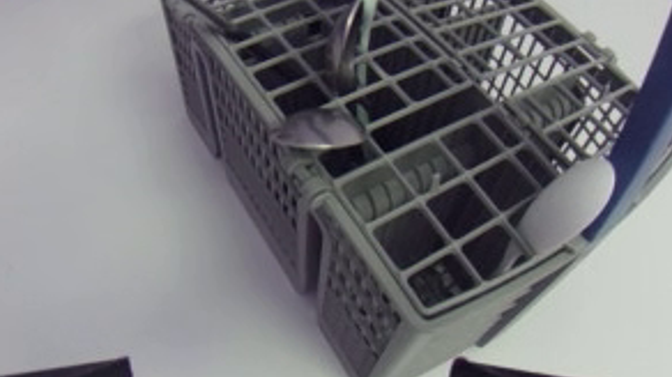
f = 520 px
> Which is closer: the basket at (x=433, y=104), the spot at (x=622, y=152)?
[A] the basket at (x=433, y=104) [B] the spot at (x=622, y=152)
B
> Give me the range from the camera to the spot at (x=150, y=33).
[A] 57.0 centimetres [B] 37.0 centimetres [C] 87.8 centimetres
B
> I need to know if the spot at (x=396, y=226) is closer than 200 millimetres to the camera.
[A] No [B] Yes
B
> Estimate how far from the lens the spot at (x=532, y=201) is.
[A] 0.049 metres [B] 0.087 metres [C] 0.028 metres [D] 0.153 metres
D
